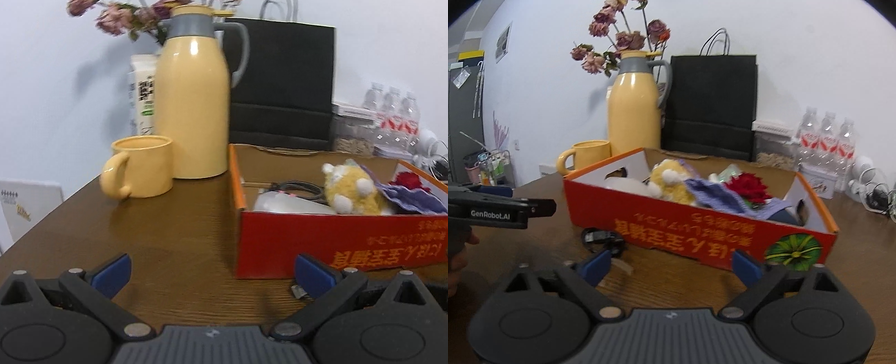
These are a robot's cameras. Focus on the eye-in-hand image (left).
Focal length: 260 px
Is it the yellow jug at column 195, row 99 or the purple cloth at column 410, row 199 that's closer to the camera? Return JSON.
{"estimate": "purple cloth"}
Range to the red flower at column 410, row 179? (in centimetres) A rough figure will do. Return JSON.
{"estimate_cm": 26}
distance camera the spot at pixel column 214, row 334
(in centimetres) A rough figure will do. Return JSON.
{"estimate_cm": 6}
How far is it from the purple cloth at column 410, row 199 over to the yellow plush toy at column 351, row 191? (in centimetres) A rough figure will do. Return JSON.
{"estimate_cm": 7}
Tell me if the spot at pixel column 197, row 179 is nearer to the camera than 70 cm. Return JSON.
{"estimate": true}
